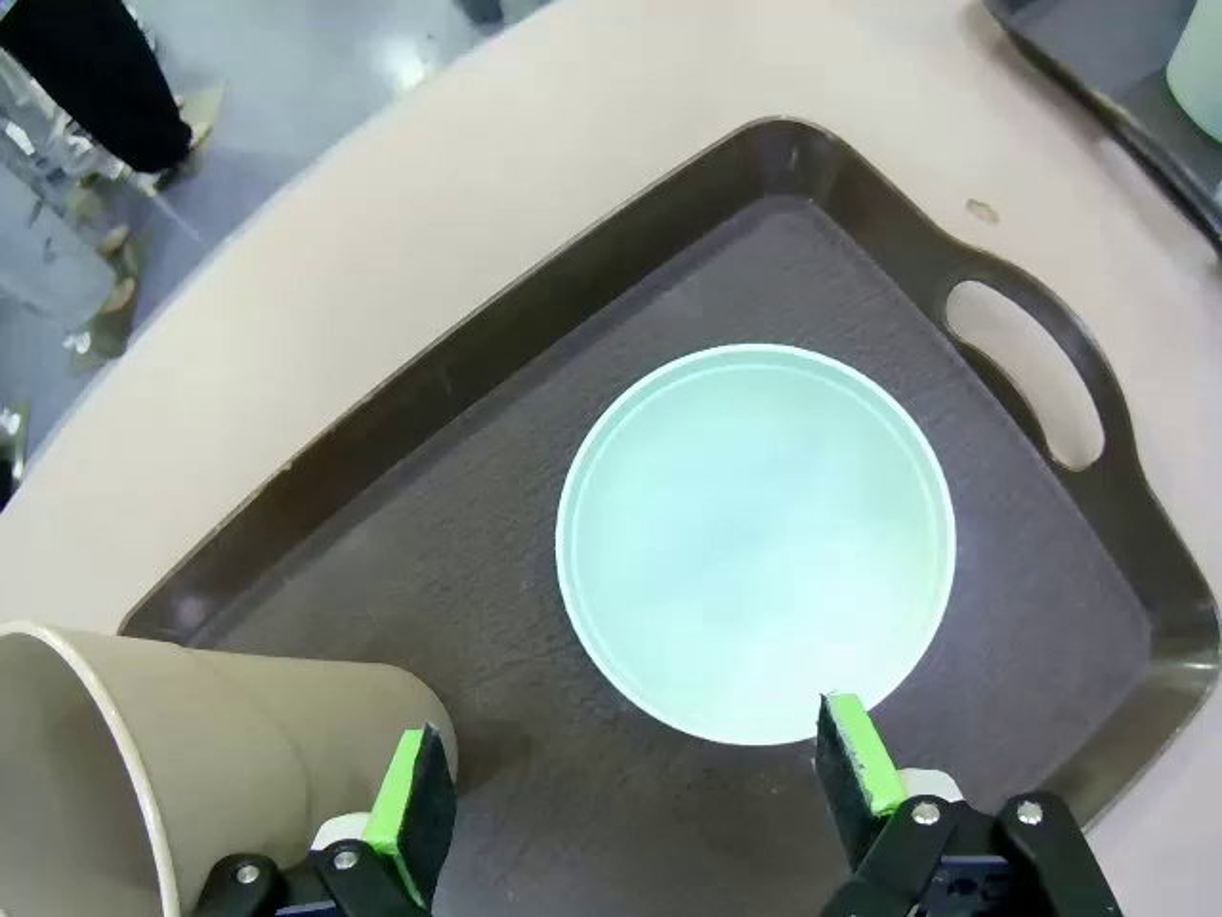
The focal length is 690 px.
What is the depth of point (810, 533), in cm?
21.4
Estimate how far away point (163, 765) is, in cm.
9.6
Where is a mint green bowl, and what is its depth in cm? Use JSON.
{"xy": [757, 520], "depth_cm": 22.1}
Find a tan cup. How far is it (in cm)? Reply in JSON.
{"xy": [155, 759], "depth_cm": 9.5}
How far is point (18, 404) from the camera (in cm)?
150.1
